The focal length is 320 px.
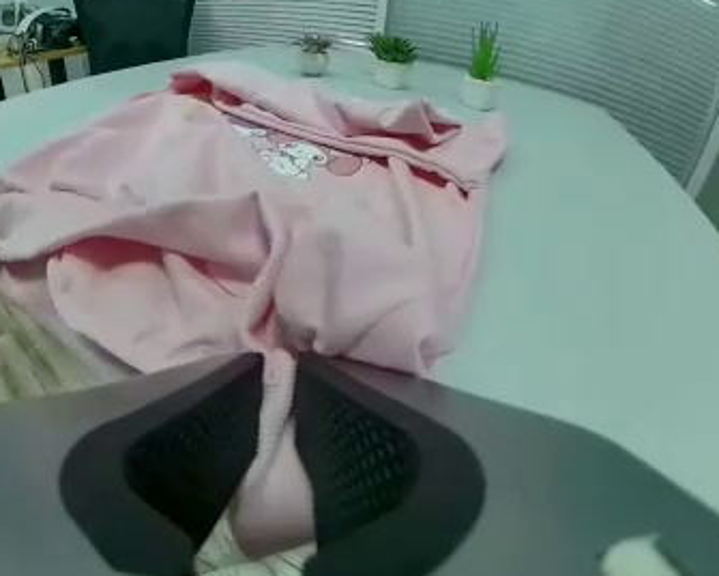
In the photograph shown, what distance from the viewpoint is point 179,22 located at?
2.888 ft

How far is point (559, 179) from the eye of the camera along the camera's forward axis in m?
0.298

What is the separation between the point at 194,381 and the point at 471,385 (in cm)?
10.2

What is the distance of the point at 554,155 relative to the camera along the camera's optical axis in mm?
351

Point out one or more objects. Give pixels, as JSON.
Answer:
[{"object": "shirt", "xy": [286, 196]}]

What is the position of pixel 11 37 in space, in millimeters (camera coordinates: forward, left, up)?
(579, 1405, 948)

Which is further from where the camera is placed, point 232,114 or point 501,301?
point 232,114

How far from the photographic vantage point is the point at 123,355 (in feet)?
0.364

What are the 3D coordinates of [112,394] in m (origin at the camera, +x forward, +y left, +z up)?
(0.068, 0.059, -0.030)

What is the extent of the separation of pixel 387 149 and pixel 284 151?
0.088 m

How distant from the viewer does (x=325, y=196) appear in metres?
0.211

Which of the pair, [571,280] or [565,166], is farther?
[565,166]

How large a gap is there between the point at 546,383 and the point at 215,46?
1551 mm

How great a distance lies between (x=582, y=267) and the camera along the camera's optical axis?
0.201 meters

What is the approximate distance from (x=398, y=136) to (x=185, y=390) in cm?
26.1

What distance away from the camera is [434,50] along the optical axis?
2.750 ft

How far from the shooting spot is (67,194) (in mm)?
134
